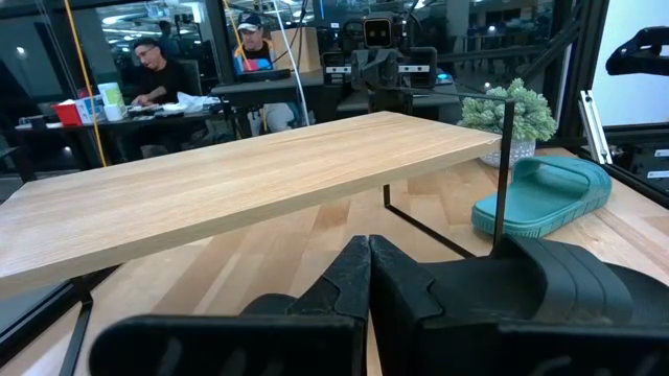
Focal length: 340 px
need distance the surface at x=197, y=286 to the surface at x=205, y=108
195.2 cm
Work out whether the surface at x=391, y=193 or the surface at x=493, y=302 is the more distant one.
the surface at x=391, y=193
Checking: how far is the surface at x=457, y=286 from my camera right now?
32.0 cm
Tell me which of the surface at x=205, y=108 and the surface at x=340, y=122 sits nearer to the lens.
the surface at x=340, y=122
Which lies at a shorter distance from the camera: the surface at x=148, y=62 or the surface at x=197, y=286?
the surface at x=197, y=286
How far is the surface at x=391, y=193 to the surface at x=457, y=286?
28.5 cm
